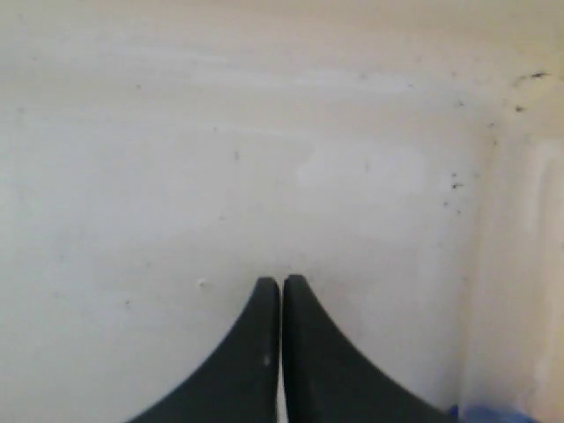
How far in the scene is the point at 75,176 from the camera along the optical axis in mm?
125

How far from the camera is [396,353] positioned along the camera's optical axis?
0.441 feet

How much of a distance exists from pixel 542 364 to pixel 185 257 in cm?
11.0

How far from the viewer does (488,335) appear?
0.436 ft

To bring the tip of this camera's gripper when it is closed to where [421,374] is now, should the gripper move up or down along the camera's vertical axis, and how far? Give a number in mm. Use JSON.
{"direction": "down", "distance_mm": 24}

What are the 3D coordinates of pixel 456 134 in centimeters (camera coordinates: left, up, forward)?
(-5.1, 1.7, 12.7)

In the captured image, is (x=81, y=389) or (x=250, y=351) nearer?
(x=250, y=351)

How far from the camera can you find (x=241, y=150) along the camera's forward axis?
126 millimetres

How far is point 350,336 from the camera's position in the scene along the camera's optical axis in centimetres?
13.3

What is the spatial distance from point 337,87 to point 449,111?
3.3 centimetres

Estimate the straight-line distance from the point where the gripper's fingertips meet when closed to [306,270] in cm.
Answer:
1.6

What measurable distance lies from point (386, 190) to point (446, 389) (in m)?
0.065

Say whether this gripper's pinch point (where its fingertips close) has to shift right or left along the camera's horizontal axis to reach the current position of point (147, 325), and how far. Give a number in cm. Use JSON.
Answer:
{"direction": "left", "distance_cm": 3.9}

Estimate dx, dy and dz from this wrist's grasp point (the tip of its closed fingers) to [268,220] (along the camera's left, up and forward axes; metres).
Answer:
(0.003, 0.024, 0.009)

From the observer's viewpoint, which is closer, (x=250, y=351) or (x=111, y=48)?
(x=250, y=351)

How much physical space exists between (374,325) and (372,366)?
0.060 metres

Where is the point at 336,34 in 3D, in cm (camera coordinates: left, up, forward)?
(-1.5, 4.4, 12.1)

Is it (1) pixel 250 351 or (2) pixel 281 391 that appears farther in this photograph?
(2) pixel 281 391

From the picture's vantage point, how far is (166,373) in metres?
0.133

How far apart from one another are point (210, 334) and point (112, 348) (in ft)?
0.097

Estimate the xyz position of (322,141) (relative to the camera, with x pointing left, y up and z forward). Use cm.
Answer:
(-1.2, 1.5, 12.7)

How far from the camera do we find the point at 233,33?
0.395 ft

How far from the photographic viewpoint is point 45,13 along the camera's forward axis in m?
0.117

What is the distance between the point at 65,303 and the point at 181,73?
0.248 feet

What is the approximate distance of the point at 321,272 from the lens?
13.1cm
